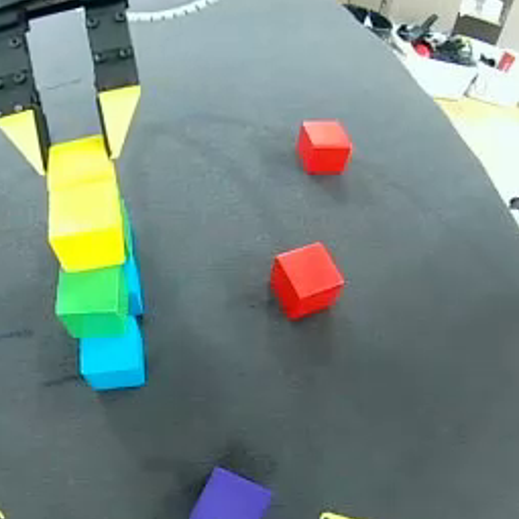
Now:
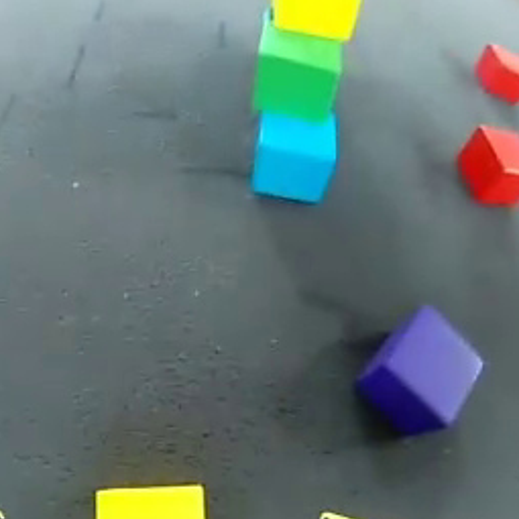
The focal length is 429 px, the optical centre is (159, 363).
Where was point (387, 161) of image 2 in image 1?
[202, 316]
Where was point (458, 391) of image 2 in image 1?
out of view
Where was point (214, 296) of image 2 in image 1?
[83, 480]
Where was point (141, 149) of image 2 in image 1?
[12, 369]
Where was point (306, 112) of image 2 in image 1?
[109, 332]
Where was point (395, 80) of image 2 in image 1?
[211, 211]
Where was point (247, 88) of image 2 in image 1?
hidden
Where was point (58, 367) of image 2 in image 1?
out of view
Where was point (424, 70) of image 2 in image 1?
[242, 181]
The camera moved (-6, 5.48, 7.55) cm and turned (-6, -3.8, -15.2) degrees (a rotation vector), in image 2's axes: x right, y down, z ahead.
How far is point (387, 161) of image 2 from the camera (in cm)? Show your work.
Same point in image 1: (202, 316)
Lens distortion: too large to triangulate
Estimated depth ≈ 17.2 cm
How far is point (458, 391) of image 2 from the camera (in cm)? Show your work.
Same point in image 1: out of view, so can't triangulate
Estimated depth ≈ 11.4 cm
